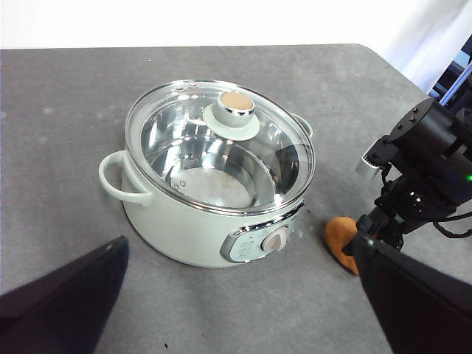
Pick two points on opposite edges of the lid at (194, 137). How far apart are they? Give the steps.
Real span ≈ 23.4 cm
Opposite edges: (129, 113), (309, 181)
Span in the image = √((309 - 129)² + (181 - 113)²) = 192 px
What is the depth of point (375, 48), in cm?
117.5
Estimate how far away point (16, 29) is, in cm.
64.2
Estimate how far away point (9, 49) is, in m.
0.66
